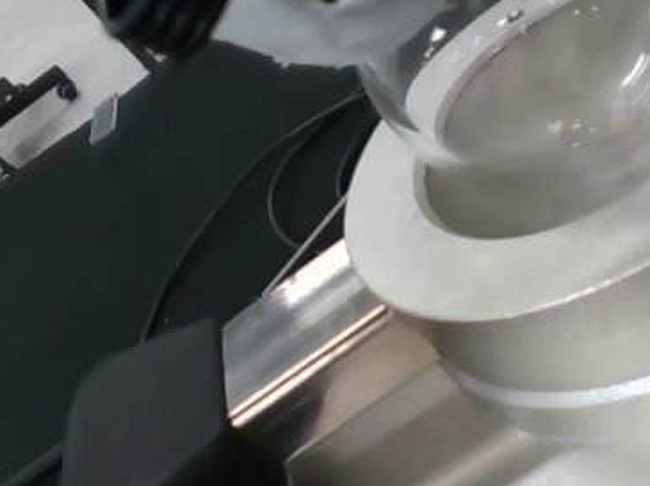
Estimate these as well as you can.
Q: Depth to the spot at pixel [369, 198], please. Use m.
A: Roughly 0.165 metres from the viewpoint.
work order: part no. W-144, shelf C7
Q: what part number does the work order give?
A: W-144
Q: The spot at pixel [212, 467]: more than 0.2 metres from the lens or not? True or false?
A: False
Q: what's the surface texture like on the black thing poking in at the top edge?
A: it has ridges running around it.
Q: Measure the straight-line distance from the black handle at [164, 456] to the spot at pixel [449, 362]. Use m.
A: It's about 0.044 metres.
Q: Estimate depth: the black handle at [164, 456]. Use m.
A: It's 0.159 metres away.
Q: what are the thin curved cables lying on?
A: a dark, nearly black surface
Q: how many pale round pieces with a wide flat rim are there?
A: just one
